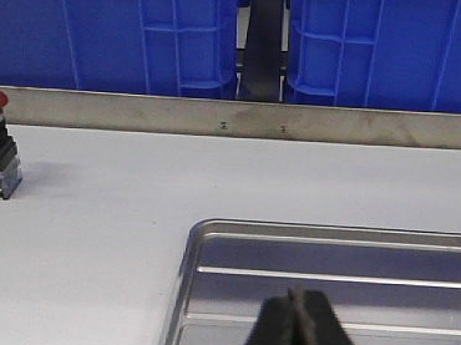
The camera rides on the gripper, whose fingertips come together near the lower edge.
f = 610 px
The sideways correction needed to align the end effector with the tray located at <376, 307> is 5.3 centimeters right.
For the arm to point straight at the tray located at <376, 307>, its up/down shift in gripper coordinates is 14.1 centimeters down.
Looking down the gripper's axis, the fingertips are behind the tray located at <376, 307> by 23.2 centimeters.
